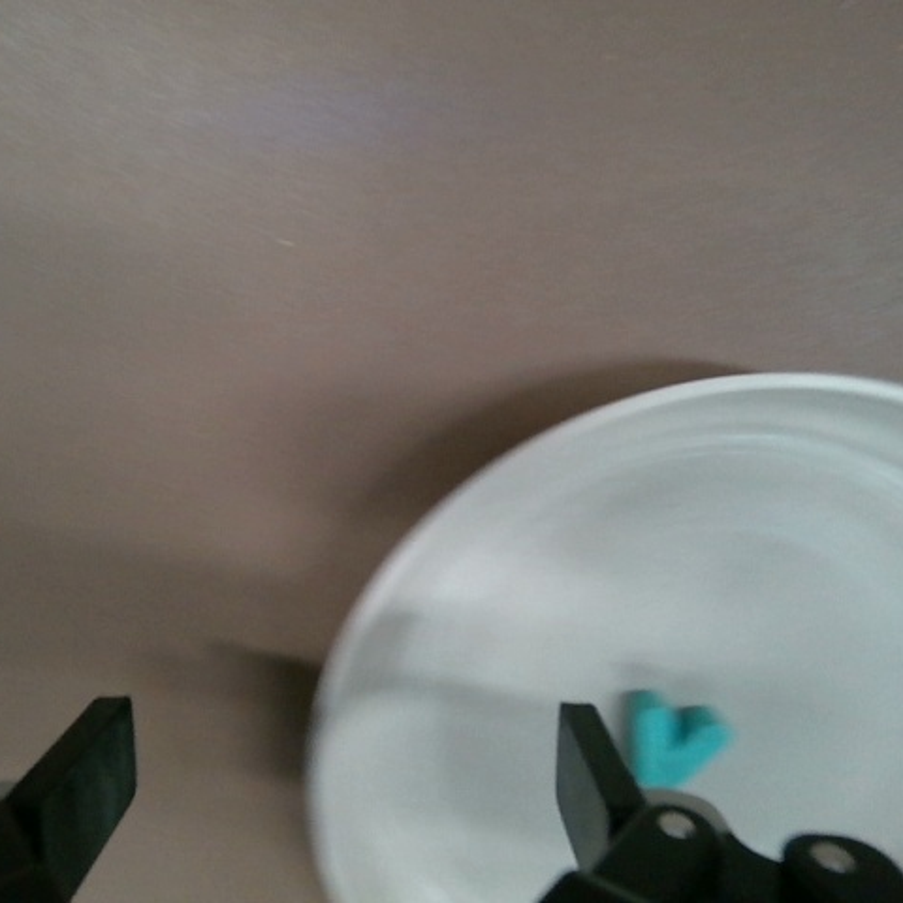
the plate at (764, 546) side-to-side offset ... Right: 10 centimetres.
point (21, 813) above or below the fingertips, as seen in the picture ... Below.
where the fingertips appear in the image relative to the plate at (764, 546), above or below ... Below.
